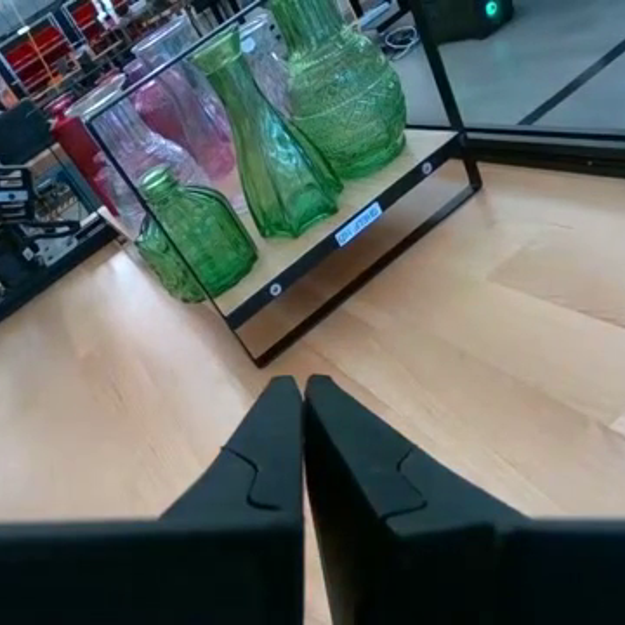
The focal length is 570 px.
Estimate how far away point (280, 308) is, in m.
0.39
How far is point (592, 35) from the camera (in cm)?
228.1
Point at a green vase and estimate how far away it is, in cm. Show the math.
Location: (287, 176)
Edge pixels: (199, 48), (311, 224)
Apparent size = sqrt((311 - 199)**2 + (224 - 48)**2) = 209 px
True size ~ 12.7 cm
Distance from the camera = focal length * true size / apparent size = 570 * 12.7 / 209 = 34.6 cm
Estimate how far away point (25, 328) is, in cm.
64.3
